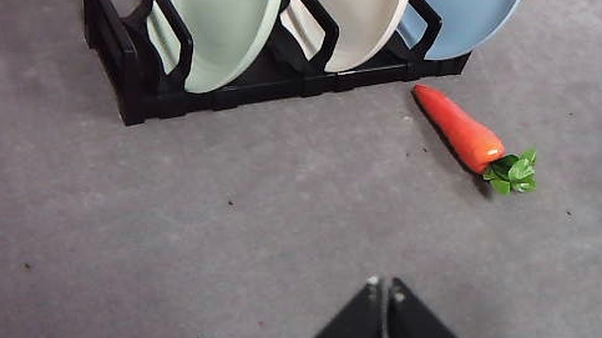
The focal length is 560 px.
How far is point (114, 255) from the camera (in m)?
0.406
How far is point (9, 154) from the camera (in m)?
0.431
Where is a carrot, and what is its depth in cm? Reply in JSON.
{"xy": [474, 144], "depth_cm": 57.7}
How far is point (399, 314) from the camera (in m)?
0.109
